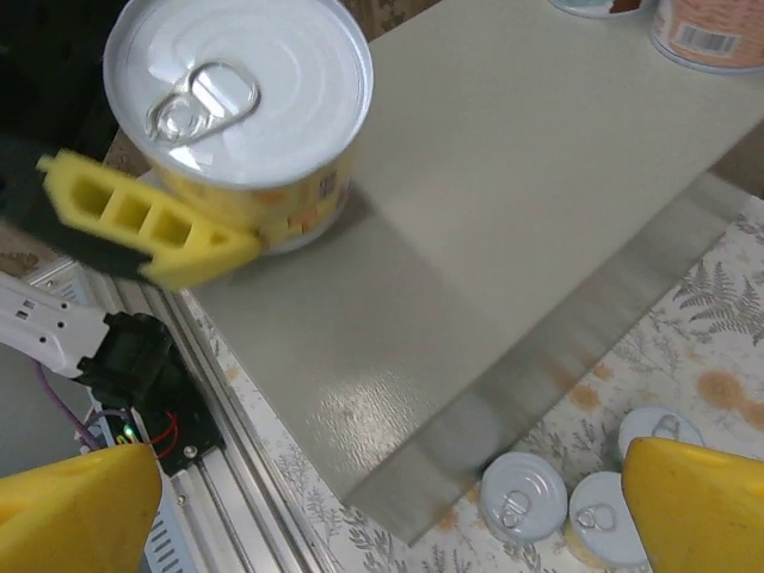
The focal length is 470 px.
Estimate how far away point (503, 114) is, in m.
0.253
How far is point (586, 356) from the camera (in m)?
0.398
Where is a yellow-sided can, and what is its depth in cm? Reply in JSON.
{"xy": [242, 96], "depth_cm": 13.3}
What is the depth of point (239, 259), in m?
0.164
